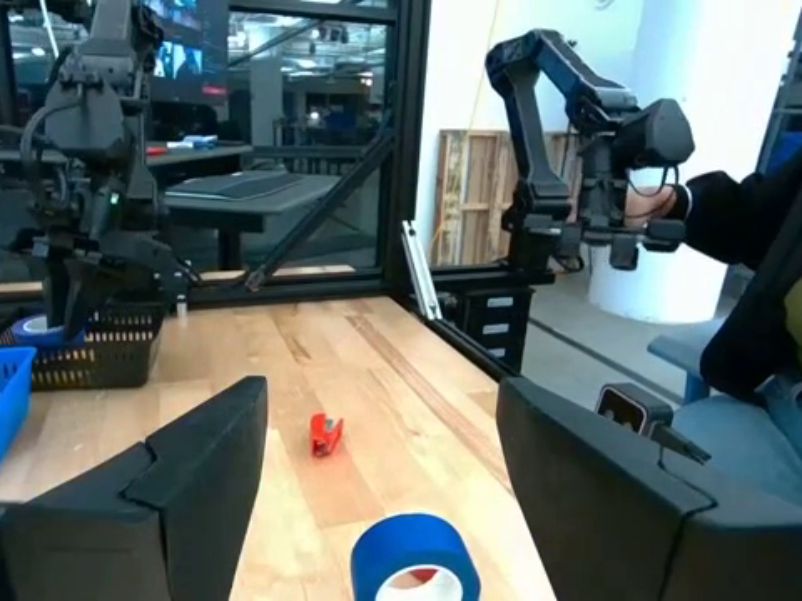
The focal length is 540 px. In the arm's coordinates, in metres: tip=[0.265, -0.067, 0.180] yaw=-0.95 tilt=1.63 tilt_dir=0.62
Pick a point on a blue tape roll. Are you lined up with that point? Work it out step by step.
Blue tape roll: at (413, 541)
Going straight down, the gripper lands: below the picture
Error right in the picture ≈ 0.036 m
Error up in the picture ≈ 0.121 m
Picture right, in the arm's axes = (cos(yaw), sin(yaw)) = (cos(-0.95), sin(-0.95)) = (0.582, -0.813)
Picture up, in the arm's axes = (-sin(yaw), cos(yaw)) = (0.813, 0.582)
Move = error right * picture right + error up * picture up = 0.036 * (0.582, -0.813) + 0.121 * (0.813, 0.582) = (0.119, 0.041) m
Target = tip + move = (0.265, -0.067) + (0.119, 0.041) = (0.384, -0.026) m
Length of the move = sqrt(0.119^2 + 0.041^2) = 0.126 m
Lined up (within 0.02 m)? 0.126 >= 0.02, so no
